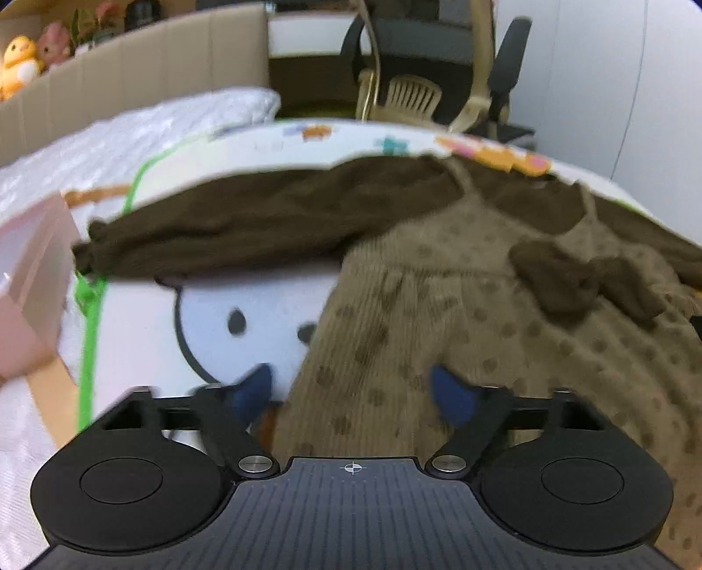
<question>How far from the tan dotted corduroy dress @ 504,333 is the white quilted bed @ 109,140?</question>
<answer>About 82.1cm.</answer>
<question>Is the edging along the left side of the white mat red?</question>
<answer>No, the edging on the left side of the mat is bright green.</answer>
<question>Find the depth of the point @ 421,87.</question>
<answer>About 77.4cm.</answer>
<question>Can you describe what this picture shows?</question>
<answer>A black gripper is in front of a brown spotted child's garment with dark sleeves, laid out on a white patterned mat on a bed, with a chair and pale cupboard doors behind.</answer>
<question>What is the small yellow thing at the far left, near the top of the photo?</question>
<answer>A yellow soft toy</answer>
<question>Compare the surface at 471,45 with the brown bow @ 583,285: which one is closer to the camera?</question>
<answer>The brown bow @ 583,285.</answer>
